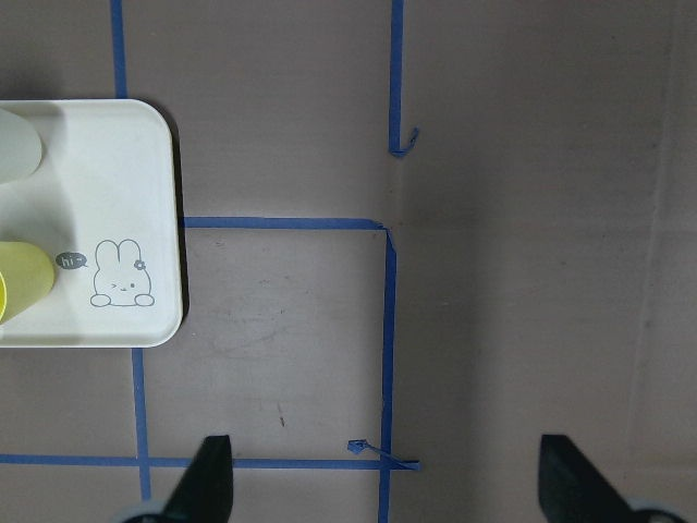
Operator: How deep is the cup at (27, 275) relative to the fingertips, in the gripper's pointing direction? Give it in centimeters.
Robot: 26.0
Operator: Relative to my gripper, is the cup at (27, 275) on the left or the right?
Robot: left
